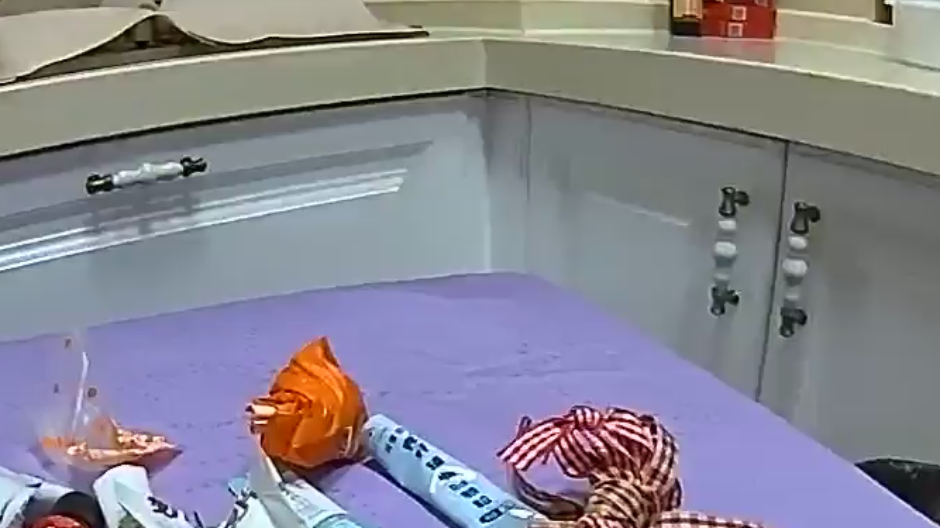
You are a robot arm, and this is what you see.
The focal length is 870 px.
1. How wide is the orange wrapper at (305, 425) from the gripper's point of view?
approximately 4.3 centimetres
